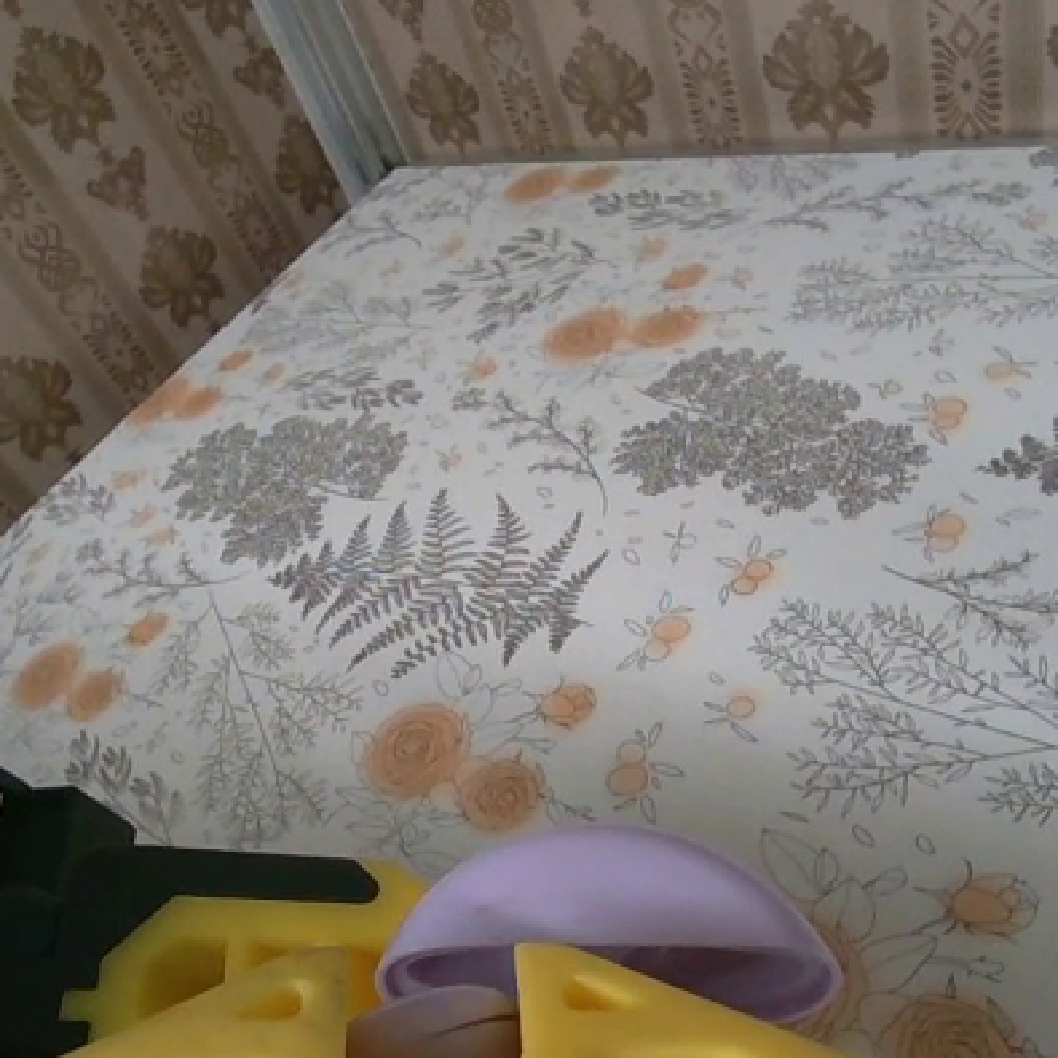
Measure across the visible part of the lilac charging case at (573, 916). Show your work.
True size: about 4.0 cm
Opposite edges: (415, 907), (813, 931)
Size in the image = sqrt((813 - 415)^2 + (931 - 907)^2) = 399 px
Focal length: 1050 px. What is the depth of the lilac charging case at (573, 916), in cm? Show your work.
Depth = focal length * true size / size in the image = 1050 * 4.0 / 399 = 10.5 cm
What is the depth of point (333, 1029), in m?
0.076
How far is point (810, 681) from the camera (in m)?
0.327
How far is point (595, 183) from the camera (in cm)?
60.8
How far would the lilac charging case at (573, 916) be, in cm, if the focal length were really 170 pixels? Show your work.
Depth = focal length * true size / size in the image = 170 * 4.0 / 399 = 1.7 cm
